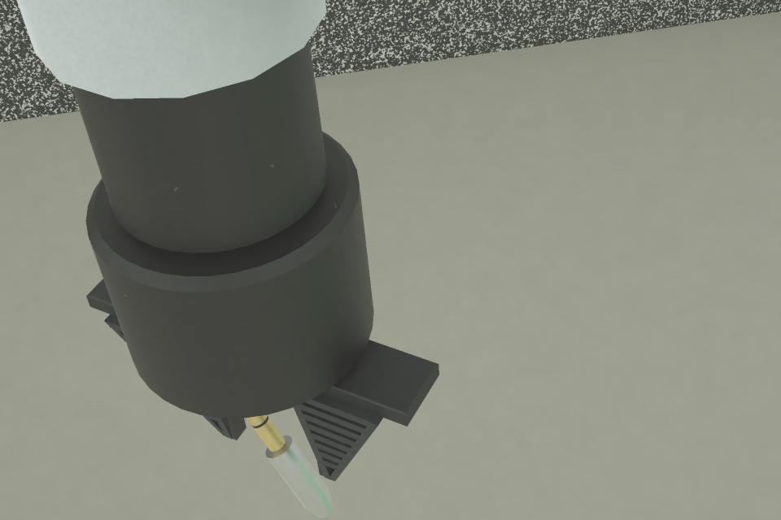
how far away is the plug located at (294, 467) from the camera in this shot
[cm]
Answer: about 36.8 cm
how far away is the spot at pixel (179, 80) from the camera in this shot
[cm]
Answer: about 22.3 cm
how far away is the spot at pixel (61, 28) from the camera in this shot
[cm]
Answer: about 22.1 cm
how far away is the spot at pixel (218, 425) from the camera in this shot
[cm]
Answer: about 37.2 cm
how far away is the spot at pixel (298, 472) from the camera in this shot
[cm]
Answer: about 36.9 cm
how far away is the spot at pixel (687, 145) from the camera in this shot
[cm]
Answer: about 227.9 cm
Looking at this photo, is the spot at pixel (224, 504) or the spot at pixel (327, 90) farther from where the picture was taken?
Answer: the spot at pixel (327, 90)
